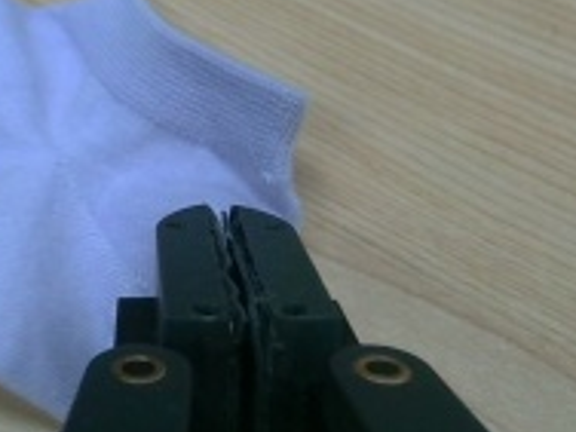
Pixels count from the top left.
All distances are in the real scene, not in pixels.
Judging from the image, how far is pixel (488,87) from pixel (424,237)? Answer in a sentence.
The direct distance between pixel (488,87) and pixel (424,237) works out to 1.4 inches.

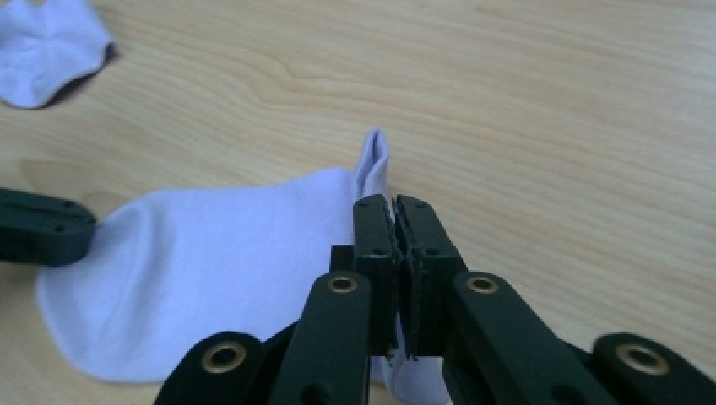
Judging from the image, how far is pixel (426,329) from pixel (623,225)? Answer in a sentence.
The direct distance between pixel (426,329) and pixel (623,225) works out to 4.4 inches.

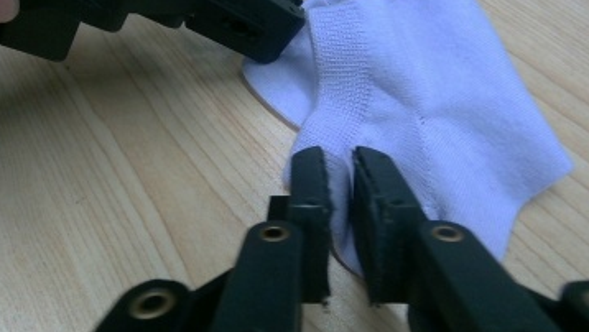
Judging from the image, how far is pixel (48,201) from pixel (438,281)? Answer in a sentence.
The direct distance between pixel (48,201) and pixel (438,281) works out to 4.9 inches.

